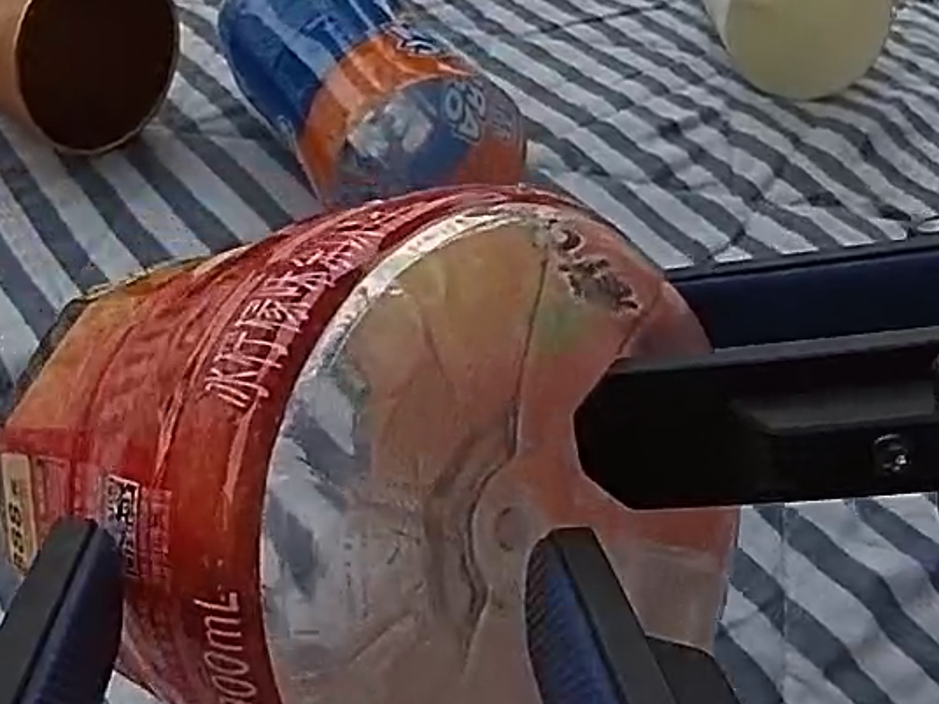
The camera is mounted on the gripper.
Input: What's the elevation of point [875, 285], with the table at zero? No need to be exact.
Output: 5 in
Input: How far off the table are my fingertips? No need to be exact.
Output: 4 in
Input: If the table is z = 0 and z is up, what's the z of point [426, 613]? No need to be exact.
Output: 4 in
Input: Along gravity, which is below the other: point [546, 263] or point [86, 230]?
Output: Point [86, 230]
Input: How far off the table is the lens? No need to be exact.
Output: 8 in
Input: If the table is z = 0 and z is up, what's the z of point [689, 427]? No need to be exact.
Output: 5 in
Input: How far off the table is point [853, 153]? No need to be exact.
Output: 0 in
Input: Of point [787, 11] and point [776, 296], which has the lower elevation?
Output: Point [787, 11]
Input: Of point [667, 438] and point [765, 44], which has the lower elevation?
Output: Point [765, 44]
